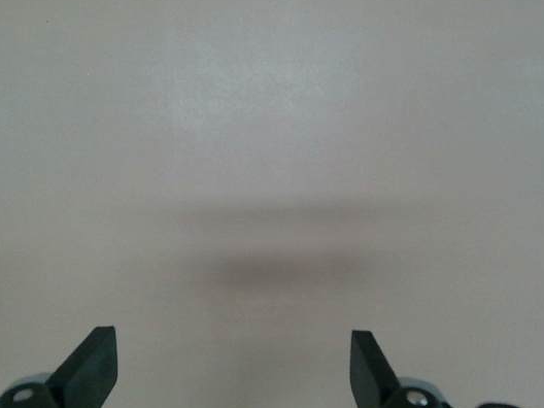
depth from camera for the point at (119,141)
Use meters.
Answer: Its depth is about 0.542 metres.
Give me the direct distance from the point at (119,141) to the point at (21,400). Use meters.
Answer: Just about 0.483 metres.
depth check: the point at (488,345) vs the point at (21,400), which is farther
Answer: Farther: the point at (488,345)
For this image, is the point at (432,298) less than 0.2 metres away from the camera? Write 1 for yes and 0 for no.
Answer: 0
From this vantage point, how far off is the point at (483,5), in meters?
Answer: Depth: 0.525 metres.
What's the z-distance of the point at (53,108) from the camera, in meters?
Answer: The point at (53,108) sits about 0.533 metres away.
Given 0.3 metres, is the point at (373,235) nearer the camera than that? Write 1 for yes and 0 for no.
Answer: 0
